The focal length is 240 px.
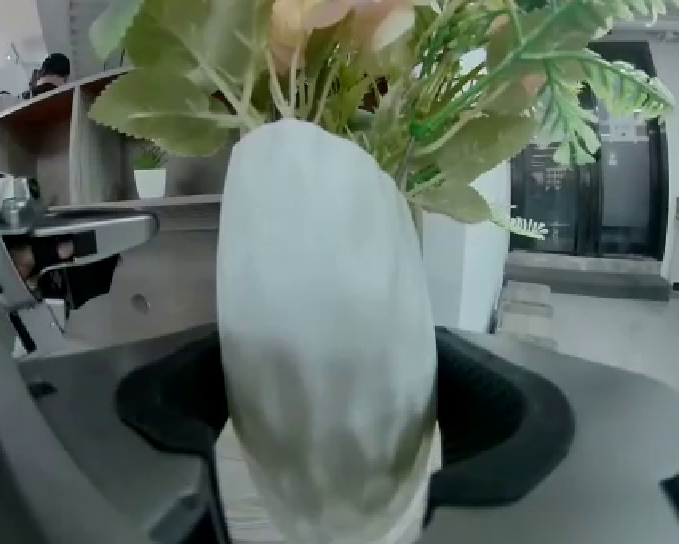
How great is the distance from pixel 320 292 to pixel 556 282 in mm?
2972

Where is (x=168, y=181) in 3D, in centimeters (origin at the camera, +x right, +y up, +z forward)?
(-34.3, 16.4, 39.6)

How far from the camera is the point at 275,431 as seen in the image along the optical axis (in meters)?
0.08

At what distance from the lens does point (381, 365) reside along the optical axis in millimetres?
81

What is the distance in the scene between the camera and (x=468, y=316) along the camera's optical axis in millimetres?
630

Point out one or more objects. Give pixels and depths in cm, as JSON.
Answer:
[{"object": "vase", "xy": [325, 357], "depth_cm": 7.7}]

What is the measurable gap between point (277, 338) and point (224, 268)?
3.1cm

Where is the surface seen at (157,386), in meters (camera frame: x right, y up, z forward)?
(-0.053, -0.037, 0.062)

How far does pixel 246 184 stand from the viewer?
77 mm

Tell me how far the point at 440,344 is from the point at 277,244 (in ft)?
0.25

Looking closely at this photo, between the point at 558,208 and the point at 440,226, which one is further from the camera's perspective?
the point at 558,208

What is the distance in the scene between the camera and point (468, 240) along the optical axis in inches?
18.67

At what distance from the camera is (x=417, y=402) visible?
0.283 feet

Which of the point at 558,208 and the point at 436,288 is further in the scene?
the point at 558,208

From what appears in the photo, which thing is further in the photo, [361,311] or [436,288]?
[436,288]

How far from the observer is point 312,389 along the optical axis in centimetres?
7.8

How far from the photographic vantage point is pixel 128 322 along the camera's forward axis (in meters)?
0.46

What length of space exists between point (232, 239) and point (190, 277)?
452 mm
